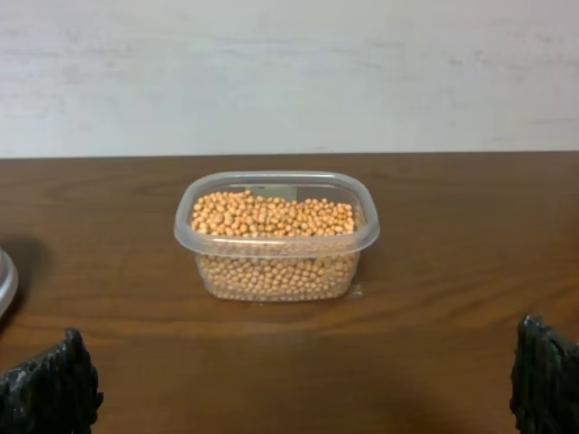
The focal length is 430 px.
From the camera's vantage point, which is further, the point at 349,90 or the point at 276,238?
the point at 349,90

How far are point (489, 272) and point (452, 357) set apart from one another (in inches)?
4.68

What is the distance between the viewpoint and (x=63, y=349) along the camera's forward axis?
0.089 m

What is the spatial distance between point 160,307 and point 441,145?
0.479 metres

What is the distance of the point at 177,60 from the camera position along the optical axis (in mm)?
551

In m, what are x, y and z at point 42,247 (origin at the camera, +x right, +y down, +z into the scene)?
(-0.246, 0.031, 0.422)

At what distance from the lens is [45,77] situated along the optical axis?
54.9 centimetres

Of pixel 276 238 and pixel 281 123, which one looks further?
pixel 281 123

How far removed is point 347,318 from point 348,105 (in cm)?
35.3

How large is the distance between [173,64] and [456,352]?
47.3 cm

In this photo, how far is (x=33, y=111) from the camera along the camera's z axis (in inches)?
22.42

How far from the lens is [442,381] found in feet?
0.946

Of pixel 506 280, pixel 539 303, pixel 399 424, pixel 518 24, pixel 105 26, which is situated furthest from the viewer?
pixel 518 24

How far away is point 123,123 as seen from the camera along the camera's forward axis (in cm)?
58.7

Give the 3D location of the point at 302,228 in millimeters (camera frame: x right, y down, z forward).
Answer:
(11, 9, 349)

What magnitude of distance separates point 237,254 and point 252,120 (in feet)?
1.091

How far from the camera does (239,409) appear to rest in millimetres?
270

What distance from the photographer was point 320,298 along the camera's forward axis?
1.161 feet

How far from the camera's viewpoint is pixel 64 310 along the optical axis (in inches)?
13.69

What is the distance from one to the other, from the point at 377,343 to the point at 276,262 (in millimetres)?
97

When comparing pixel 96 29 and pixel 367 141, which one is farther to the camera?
pixel 367 141

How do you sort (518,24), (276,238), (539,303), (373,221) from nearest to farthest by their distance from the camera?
1. (276,238)
2. (373,221)
3. (539,303)
4. (518,24)

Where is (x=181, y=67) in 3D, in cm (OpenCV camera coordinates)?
(-14.1, -19.6, 55.5)
